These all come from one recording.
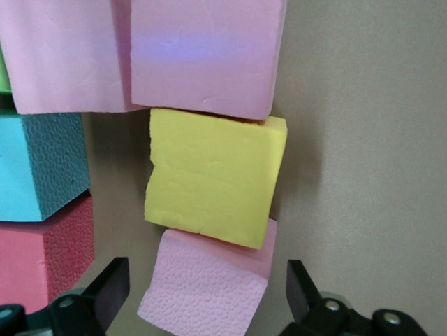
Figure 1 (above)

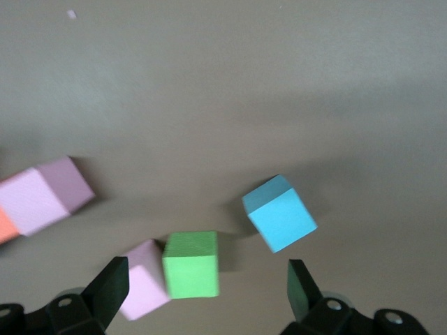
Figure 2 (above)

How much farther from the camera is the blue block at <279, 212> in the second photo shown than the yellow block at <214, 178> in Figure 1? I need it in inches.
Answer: 7.4
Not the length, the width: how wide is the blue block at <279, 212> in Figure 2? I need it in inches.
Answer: 2.4
